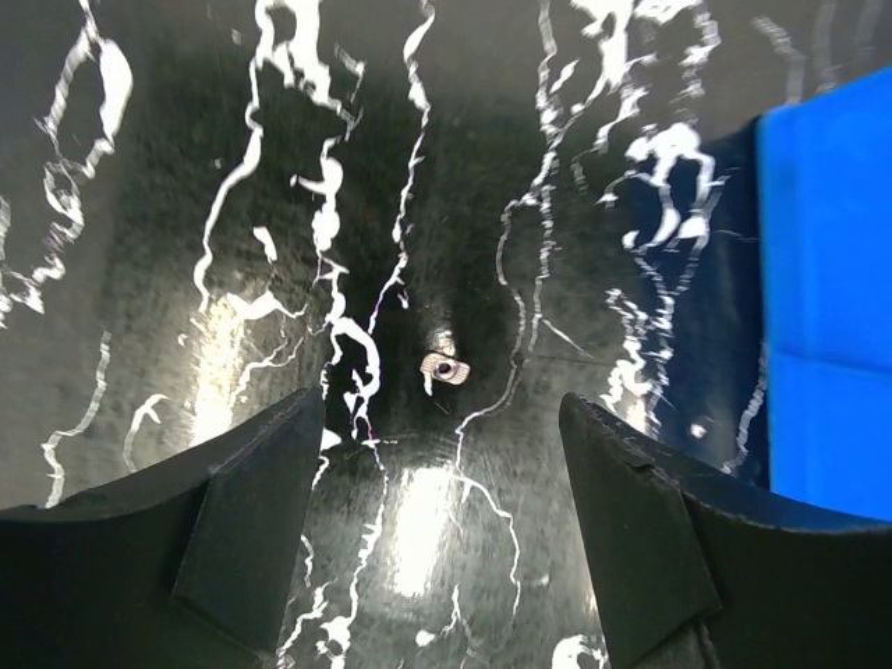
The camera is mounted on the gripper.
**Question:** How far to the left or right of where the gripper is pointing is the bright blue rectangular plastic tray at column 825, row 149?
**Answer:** right by 116 mm

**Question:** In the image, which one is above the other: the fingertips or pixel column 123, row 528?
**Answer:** the fingertips

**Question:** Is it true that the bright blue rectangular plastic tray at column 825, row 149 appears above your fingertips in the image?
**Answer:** yes

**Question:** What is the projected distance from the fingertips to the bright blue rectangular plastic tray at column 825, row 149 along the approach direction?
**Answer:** about 68 mm

